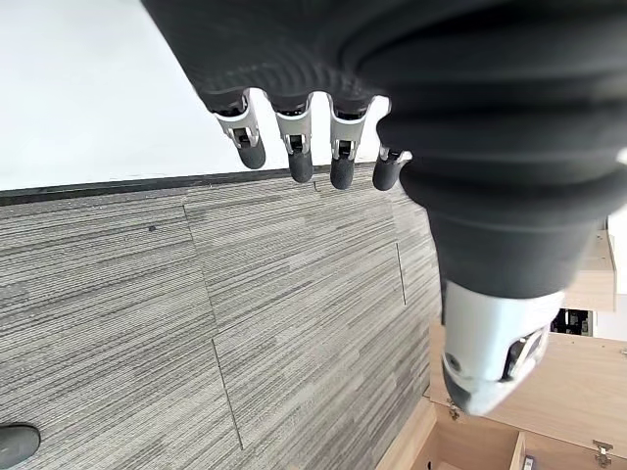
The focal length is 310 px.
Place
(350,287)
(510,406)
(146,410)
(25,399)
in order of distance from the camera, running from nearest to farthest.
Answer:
(25,399)
(146,410)
(350,287)
(510,406)

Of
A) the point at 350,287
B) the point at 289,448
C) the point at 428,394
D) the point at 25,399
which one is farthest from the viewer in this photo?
the point at 428,394

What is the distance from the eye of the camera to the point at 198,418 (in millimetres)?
662

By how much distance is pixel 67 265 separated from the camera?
507mm

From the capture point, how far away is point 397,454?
1.230m

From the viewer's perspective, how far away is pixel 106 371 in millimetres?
541

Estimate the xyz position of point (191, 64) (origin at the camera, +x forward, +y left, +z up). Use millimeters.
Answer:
(71, 30, 43)

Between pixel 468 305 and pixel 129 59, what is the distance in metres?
0.237

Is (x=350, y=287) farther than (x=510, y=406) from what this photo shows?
No

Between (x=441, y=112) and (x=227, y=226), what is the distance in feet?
2.340

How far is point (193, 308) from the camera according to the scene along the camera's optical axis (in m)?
0.661

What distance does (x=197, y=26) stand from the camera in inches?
2.36

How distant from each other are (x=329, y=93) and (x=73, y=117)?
0.214m

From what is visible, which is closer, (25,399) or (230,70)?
(230,70)

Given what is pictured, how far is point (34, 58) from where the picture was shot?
0.166 meters

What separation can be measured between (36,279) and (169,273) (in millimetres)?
201

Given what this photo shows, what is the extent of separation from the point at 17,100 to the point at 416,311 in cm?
148.3

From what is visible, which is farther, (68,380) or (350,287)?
(350,287)

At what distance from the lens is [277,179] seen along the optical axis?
84.1cm

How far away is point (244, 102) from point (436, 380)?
159.2 cm

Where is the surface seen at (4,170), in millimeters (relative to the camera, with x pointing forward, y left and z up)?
(237, 247, 64)

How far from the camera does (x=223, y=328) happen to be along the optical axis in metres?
0.713

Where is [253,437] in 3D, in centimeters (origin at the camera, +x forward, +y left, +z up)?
(76.7, 16.9, -46.0)
